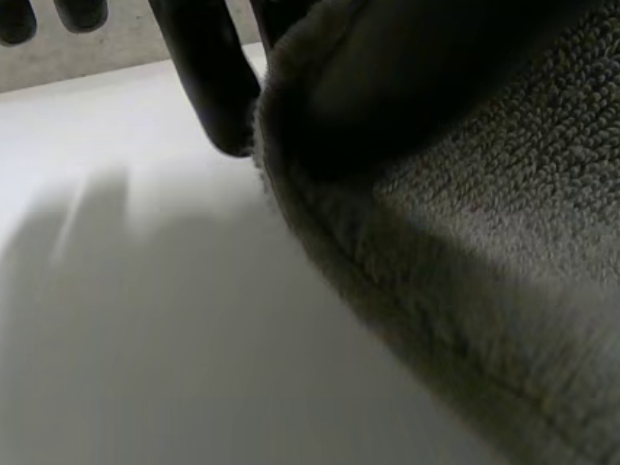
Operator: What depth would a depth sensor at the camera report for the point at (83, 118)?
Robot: 46.6 centimetres
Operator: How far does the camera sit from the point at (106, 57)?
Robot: 59.2 centimetres
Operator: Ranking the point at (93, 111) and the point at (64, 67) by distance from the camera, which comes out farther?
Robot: The point at (64, 67)
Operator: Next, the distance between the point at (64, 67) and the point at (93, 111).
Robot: 14.5 centimetres
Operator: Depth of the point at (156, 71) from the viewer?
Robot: 57.0 centimetres
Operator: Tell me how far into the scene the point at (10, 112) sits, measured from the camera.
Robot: 50.7 centimetres
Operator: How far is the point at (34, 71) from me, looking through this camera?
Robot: 57.9 centimetres
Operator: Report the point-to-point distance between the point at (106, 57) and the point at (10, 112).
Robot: 13.1 centimetres
